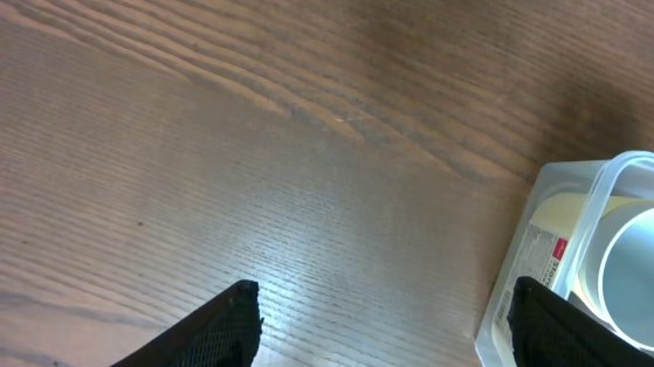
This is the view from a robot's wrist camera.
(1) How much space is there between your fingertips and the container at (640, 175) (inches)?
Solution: about 7.6 inches
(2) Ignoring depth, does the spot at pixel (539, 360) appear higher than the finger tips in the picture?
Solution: no
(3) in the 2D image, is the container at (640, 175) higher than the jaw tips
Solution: yes
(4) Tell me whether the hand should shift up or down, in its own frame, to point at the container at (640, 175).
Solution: down
